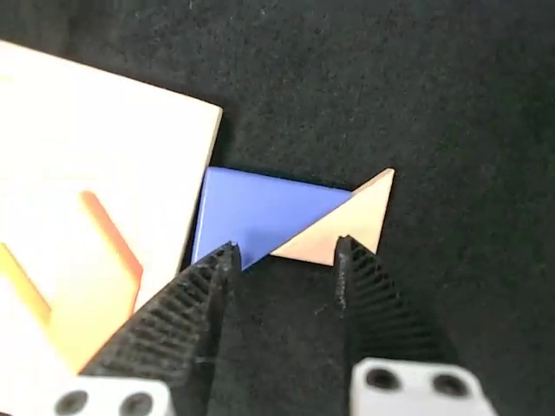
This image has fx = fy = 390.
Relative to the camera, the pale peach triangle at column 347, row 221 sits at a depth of 5.1 inches.
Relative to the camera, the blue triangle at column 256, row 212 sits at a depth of 5.0 inches.
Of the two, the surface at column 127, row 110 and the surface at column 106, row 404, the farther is the surface at column 127, row 110.
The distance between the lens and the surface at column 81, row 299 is 5.2 inches.
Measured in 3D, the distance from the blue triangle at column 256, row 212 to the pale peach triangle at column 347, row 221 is 1.2 inches.
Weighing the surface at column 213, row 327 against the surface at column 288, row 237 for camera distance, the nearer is the surface at column 213, row 327.
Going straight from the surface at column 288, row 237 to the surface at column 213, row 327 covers 1.6 inches.
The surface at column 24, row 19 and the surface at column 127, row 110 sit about 1.6 inches from each other.
